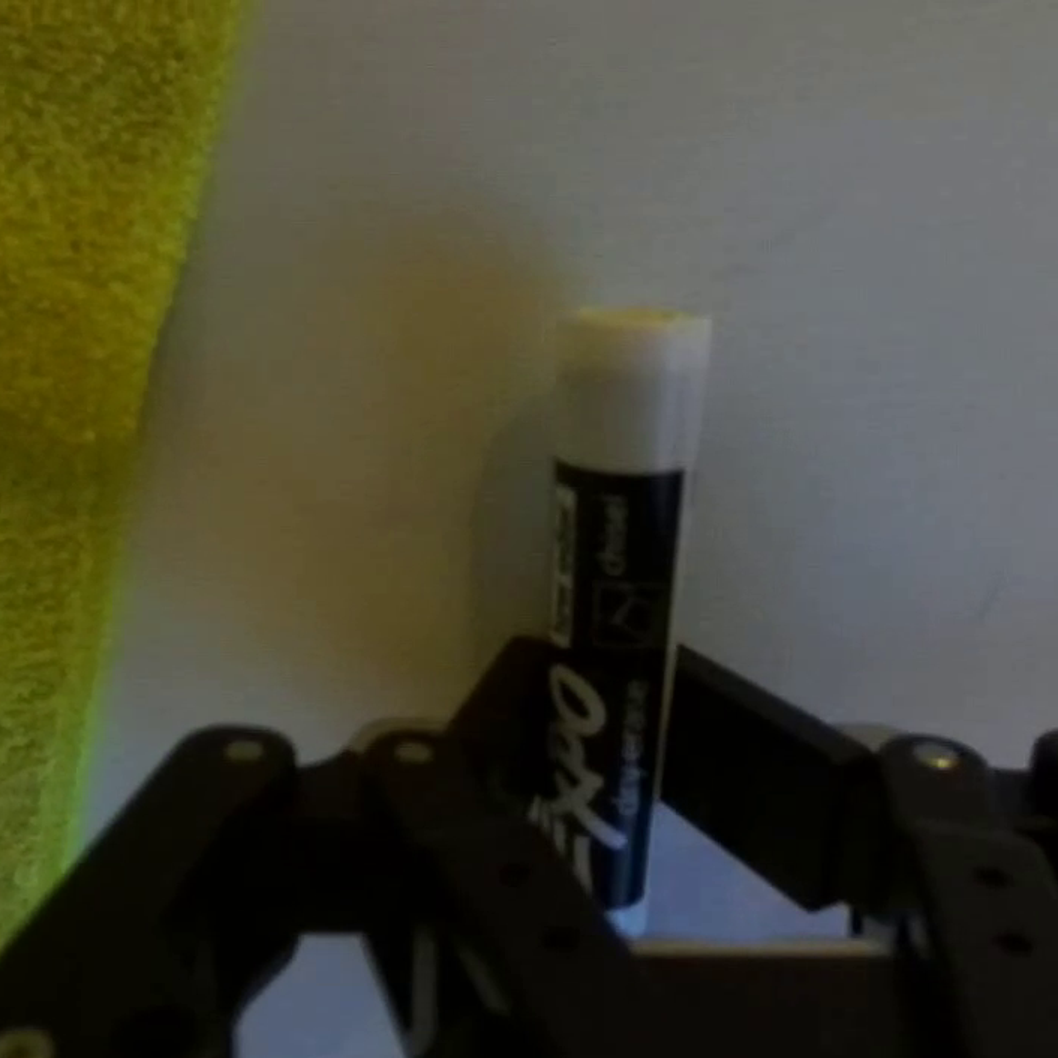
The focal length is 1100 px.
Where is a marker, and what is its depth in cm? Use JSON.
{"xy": [631, 364], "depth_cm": 13.3}
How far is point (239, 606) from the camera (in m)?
0.174
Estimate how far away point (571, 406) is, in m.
0.139
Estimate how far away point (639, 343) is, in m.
0.133
